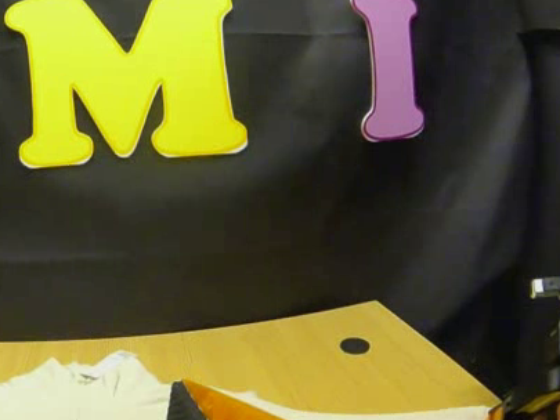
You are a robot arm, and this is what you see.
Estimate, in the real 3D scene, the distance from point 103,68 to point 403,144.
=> 0.529 m
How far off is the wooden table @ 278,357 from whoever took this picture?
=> 0.682 m
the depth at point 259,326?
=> 0.775 m
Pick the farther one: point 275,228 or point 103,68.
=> point 275,228
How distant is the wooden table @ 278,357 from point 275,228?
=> 0.233 m
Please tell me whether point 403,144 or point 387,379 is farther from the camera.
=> point 403,144
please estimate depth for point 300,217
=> 0.739 m
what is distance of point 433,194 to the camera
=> 0.830 m
